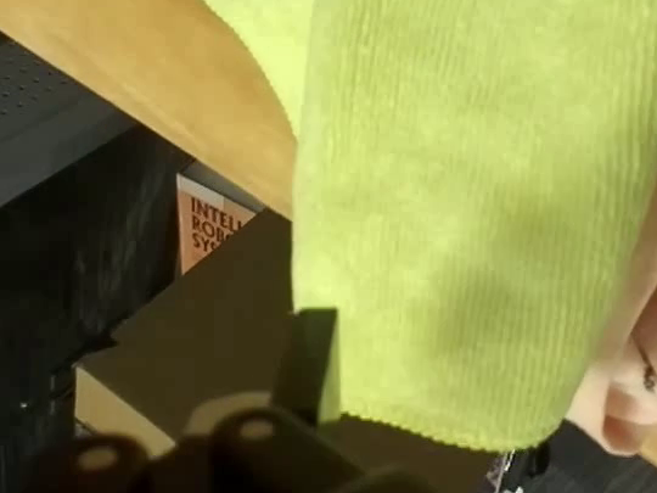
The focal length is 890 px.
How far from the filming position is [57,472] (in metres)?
0.108

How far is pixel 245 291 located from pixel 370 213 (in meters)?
0.687

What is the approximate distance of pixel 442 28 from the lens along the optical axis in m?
0.185

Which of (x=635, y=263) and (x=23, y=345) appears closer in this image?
(x=635, y=263)

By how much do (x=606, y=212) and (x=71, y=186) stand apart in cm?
137.5

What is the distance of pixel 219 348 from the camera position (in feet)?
2.693

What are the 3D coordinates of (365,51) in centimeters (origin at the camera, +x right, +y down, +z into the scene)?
(0.8, -4.2, 19.2)

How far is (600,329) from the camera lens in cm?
18.5

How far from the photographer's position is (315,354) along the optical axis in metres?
0.138

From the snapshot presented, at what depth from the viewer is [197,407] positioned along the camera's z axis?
2.538 feet

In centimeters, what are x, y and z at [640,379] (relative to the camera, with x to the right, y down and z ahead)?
(7.8, 3.3, 21.7)

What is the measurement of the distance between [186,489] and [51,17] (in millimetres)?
356

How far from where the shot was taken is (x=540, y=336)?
0.185m

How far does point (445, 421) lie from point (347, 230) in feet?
0.157

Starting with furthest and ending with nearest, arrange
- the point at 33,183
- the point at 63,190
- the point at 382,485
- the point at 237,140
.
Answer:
the point at 63,190 → the point at 33,183 → the point at 237,140 → the point at 382,485

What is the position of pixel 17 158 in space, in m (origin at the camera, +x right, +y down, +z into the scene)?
(-0.418, -0.120, 1.253)

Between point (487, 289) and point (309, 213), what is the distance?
4.6 cm

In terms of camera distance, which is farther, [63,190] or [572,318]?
[63,190]

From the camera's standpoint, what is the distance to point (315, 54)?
20.1 centimetres

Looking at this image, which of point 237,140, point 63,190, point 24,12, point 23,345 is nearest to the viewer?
point 237,140

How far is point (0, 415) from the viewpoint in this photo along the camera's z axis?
1.656m

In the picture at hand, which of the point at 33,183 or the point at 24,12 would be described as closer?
the point at 24,12

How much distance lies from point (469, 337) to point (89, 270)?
5.290ft
